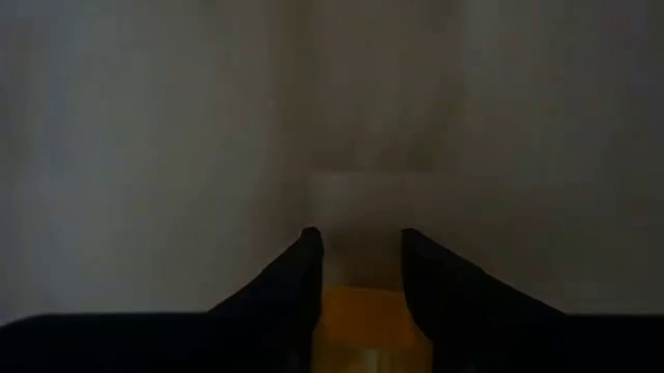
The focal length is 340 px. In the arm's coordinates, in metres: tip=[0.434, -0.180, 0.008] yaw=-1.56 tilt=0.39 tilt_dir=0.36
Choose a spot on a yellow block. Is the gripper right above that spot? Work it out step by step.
Yellow block: at (357, 321)
Spot straight below the gripper: (365, 246)
Gap right in the image ≈ -0.003 m
Gap up in the image ≈ -0.025 m
Image right, in the arm's axes = (cos(yaw), sin(yaw)) = (cos(-1.56), sin(-1.56)) = (0.011, -1.000)
Image up, in the arm's axes = (-sin(yaw), cos(yaw)) = (1.000, 0.011)
Move = gap right * image right + gap up * image up = -0.003 * (0.011, -1.000) + (-0.025) * (1.000, 0.011) = (-0.025, 0.003) m
Target = tip + move = (0.434, -0.180) + (-0.025, 0.003) = (0.409, -0.177) m
Length of the move = sqrt((-0.025)^2 + 0.003^2) = 0.025 m
Lined up (within 0.02 m)? 0.025 >= 0.02, so no
